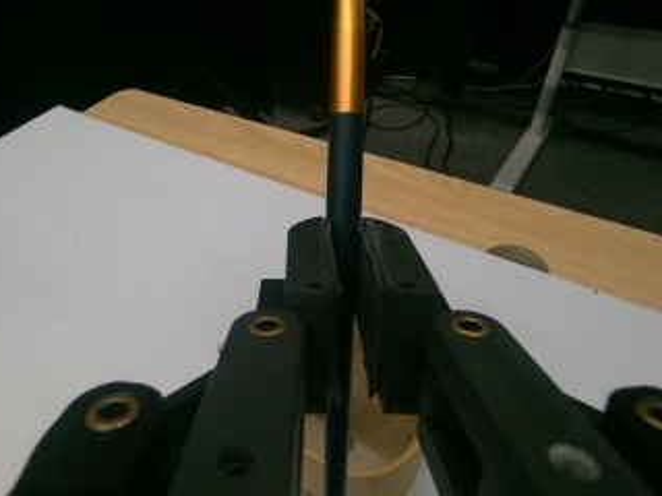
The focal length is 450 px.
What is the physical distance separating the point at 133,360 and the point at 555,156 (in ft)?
5.19

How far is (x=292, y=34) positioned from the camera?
54.97 inches

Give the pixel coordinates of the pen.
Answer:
[346,156]

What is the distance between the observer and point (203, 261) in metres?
0.34

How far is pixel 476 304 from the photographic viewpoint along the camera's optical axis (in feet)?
0.99

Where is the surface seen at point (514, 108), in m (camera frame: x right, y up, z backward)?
(0.701, 0.538, -1.762)

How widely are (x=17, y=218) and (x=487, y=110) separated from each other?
1710 millimetres

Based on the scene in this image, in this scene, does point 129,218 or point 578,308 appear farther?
point 129,218

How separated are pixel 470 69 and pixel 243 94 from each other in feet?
3.18

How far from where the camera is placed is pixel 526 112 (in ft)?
5.71

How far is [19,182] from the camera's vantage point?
43.2cm

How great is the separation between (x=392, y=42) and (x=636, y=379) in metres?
1.78

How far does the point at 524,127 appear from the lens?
167.8 cm

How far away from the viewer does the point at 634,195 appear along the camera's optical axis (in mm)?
1398

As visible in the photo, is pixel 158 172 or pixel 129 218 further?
pixel 158 172

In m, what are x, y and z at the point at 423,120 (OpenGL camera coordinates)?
(0.350, 0.488, -1.742)

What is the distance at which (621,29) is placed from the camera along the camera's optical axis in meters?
1.27

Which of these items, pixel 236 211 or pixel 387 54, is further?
pixel 387 54
